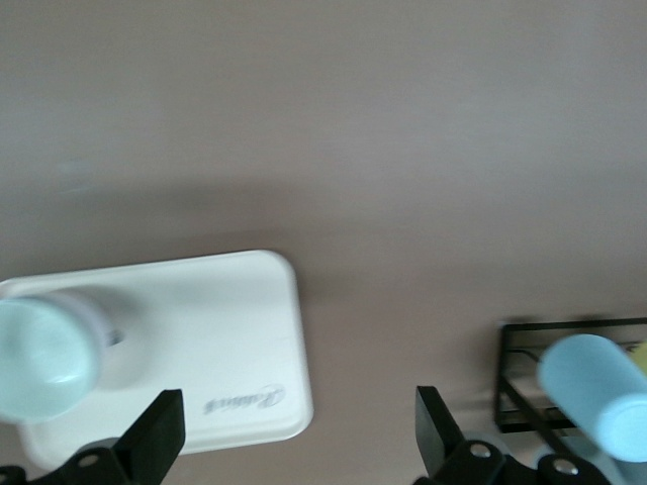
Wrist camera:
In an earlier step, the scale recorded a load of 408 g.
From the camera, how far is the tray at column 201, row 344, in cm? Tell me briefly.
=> Looks like 41.9 cm.
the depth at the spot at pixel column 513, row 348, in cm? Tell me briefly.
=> About 43.9 cm from the camera.
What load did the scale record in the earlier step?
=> The scale recorded a load of 408 g.
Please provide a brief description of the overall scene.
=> A white tray with faint lettering lies on a plain grey-brown surface, with a pale cup-like or bowl-like vessel at the left edge. At the lower right, a black rack holds light blue items, one of which resembles a cup. Two black gripper fingers extend into view from the bottom of the photo.
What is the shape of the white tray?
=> Rectangular with rounded corners
